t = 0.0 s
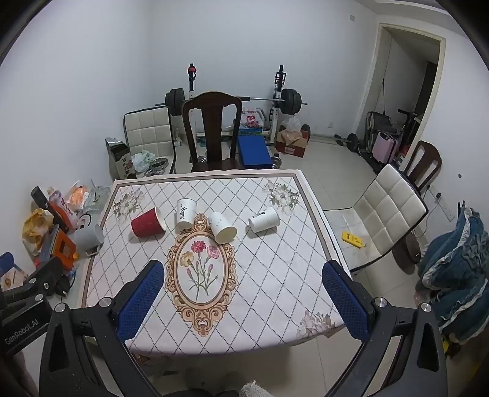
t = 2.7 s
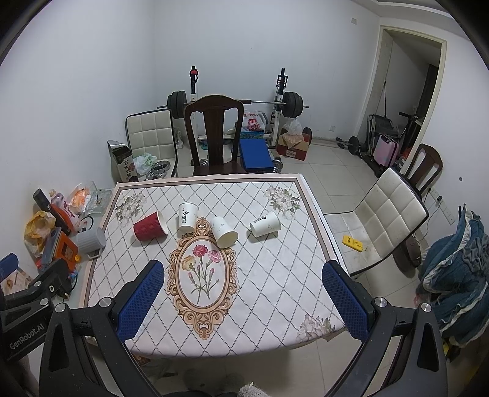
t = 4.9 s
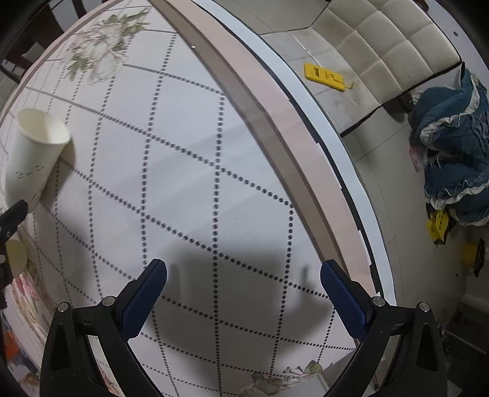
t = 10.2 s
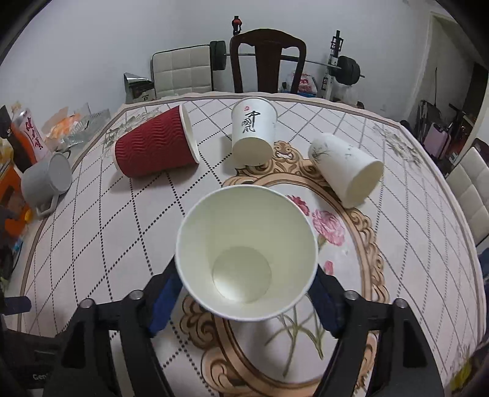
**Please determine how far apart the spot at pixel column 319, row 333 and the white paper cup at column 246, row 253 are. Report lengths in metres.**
0.10

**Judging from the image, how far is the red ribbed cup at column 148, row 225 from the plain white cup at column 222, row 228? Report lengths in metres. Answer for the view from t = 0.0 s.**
0.24

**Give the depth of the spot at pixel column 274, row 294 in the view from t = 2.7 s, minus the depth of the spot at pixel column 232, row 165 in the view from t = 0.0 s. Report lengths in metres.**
-0.94

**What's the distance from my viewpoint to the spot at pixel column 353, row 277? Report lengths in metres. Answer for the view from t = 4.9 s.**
0.15

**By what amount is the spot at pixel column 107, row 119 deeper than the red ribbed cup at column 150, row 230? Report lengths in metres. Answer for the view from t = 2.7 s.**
0.38

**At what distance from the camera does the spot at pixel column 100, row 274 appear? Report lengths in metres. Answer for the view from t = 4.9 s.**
0.13

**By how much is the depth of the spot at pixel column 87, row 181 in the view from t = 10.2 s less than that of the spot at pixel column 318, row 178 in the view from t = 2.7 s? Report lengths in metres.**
1.82

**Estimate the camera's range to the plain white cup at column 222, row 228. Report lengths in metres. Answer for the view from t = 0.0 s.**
0.56

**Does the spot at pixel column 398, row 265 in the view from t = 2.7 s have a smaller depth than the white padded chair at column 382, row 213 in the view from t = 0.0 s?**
no

